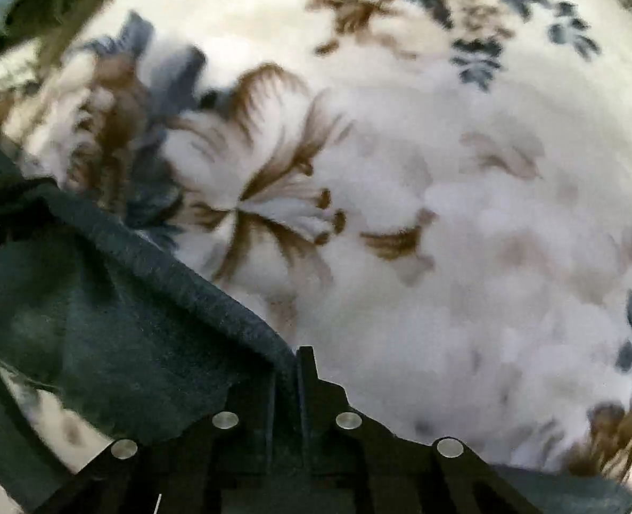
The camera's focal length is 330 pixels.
1. Is pixel <383, 415> or pixel <499, 496> the nearer one?
Pixel <499, 496>.
2. How far back from the lens is pixel <309, 158>? Round it.
18 cm.
3. What depth does the camera see pixel <284, 168> at? Round it.
18 cm.
4. i need the depth for pixel <299, 310>
Round it.
18 cm.
5. What depth does the camera see pixel <234, 243> at? Round it.
19 cm.
6. Estimate the distance from the camera to pixel <291, 6>. Round it.
18 cm.
7. Length of the straight line joining pixel <234, 243> and pixel <383, 415>? Round it.
13 cm.
8. I want to know how far pixel <309, 158> is from pixel <499, 496>. Round it.
18 cm.
